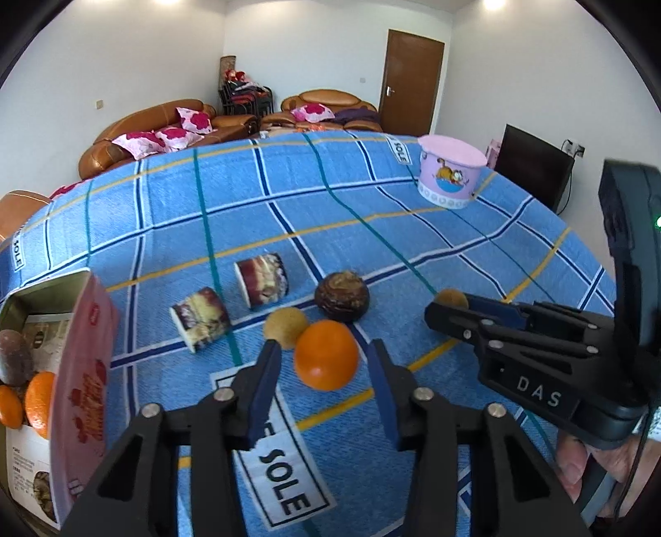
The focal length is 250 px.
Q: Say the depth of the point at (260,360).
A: 102 mm.
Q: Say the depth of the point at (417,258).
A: 224 mm.
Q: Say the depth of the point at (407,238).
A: 247 mm.
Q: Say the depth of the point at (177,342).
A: 147 mm.
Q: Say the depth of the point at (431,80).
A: 2722 mm.
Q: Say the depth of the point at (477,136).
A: 2408 mm.
